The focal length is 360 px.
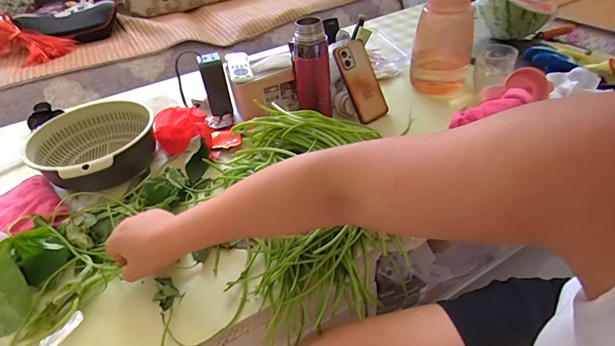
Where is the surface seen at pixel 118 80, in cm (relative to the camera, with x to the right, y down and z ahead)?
(-66.6, -32.7, 126.3)

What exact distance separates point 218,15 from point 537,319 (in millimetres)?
1611

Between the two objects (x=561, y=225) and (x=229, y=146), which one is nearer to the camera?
(x=561, y=225)

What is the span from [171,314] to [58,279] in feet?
0.613

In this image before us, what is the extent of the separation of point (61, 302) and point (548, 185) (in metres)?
0.530

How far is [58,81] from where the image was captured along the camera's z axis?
1210mm

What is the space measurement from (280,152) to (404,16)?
2.995ft

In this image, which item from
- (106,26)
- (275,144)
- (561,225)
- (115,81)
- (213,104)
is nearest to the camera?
(561,225)

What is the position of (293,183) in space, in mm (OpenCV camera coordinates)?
(-14, 11, 373)

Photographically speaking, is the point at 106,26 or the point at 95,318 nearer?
the point at 95,318

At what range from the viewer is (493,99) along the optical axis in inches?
25.89

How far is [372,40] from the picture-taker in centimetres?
103.4

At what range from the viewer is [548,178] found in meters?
0.221

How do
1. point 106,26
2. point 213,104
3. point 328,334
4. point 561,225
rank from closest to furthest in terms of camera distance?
point 561,225 → point 328,334 → point 213,104 → point 106,26

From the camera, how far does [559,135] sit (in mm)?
222

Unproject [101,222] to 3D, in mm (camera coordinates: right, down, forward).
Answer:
(-313, 75, 546)

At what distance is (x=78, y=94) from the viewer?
4.099ft

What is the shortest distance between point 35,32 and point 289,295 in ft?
5.049

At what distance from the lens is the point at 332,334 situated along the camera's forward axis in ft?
1.409

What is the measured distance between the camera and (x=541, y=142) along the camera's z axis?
22.7 cm

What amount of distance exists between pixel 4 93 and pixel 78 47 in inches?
12.44

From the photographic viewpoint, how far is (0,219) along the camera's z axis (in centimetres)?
58.4

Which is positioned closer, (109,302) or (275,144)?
(109,302)
